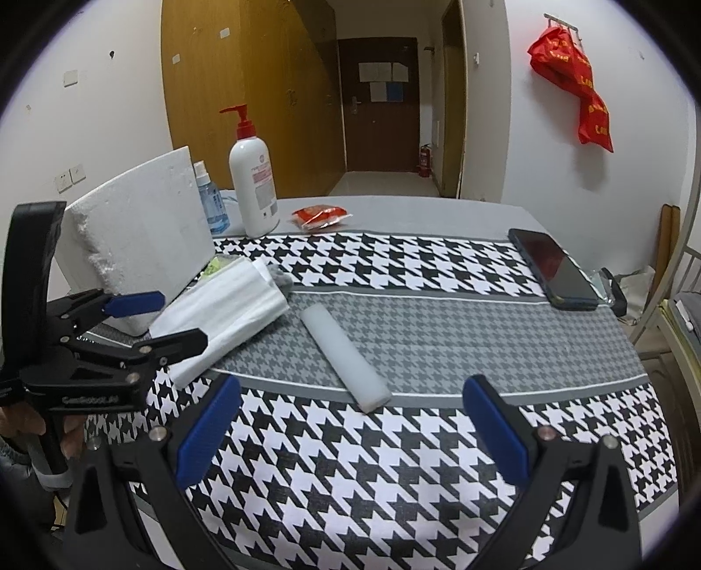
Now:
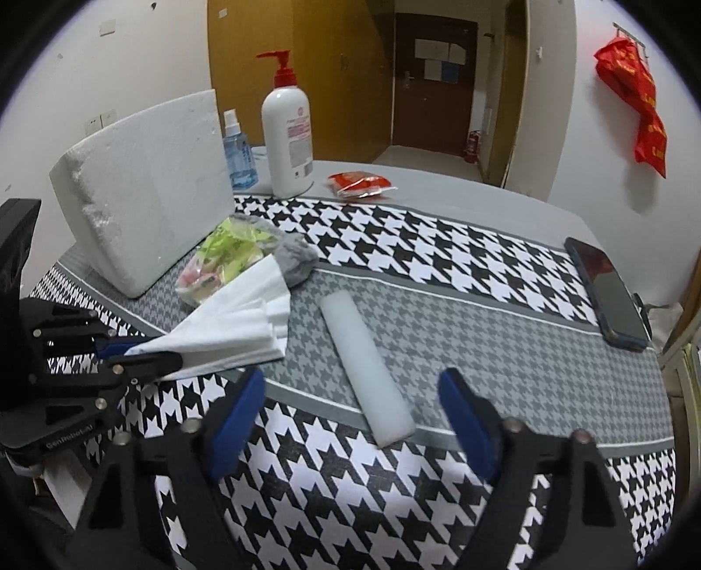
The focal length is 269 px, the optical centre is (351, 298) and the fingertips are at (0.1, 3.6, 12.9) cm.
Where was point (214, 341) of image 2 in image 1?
[219, 348]
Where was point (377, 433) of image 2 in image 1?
[361, 404]
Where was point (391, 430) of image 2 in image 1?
[371, 397]
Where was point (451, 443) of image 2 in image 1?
[423, 403]
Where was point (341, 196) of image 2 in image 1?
[305, 229]
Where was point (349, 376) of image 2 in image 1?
[333, 365]
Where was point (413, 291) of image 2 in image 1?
[375, 296]
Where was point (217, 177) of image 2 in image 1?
[198, 224]
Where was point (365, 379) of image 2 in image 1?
[345, 366]
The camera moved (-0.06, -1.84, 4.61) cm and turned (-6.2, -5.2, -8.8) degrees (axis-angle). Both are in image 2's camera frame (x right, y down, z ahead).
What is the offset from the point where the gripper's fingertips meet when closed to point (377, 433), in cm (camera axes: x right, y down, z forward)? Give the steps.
In image 1: (361, 404)
Lens distortion: too large to triangulate
Depth by eye ≈ 12.3 cm
Right of the camera ≈ 1.3 cm
Down from the camera ≈ 6.8 cm
From the fingertips = (right, down, depth) − fingertips = (1.3, 6.8, 12.3) − (0.1, 3.6, 12.9) = (1.2, 3.2, -0.6) cm
Is that point where the fingertips would close? no
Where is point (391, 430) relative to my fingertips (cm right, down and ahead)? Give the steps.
In image 1: (371, 397)
Lens distortion: too large to triangulate
Depth by eye ≈ 12.1 cm
Right of the camera ≈ 2.0 cm
Down from the camera ≈ 6.6 cm
From the fingertips = (right, down, depth) − fingertips = (2.0, 6.6, 12.1) − (0.1, 3.6, 12.9) = (1.9, 3.0, -0.8) cm
Is that point where the fingertips would close? no
